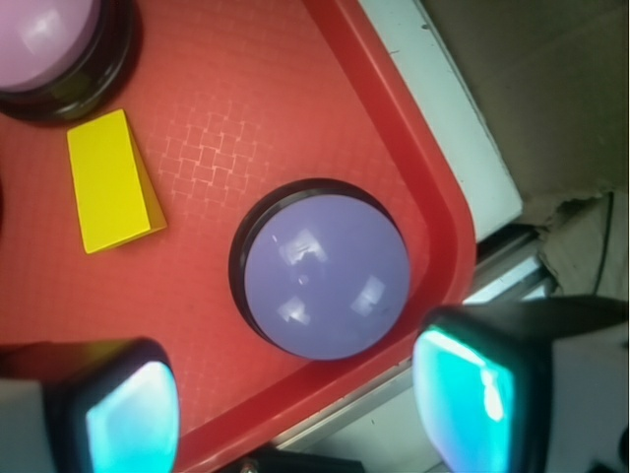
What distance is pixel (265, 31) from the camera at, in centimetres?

about 16 cm

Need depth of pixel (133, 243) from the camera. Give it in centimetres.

about 16 cm

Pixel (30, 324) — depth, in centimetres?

about 16 cm

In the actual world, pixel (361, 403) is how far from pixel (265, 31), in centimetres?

about 20 cm

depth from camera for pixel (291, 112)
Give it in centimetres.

about 17 cm

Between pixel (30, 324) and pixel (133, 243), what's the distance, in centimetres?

about 7 cm

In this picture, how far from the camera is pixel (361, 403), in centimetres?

about 17 cm

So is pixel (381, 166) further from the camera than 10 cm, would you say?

yes

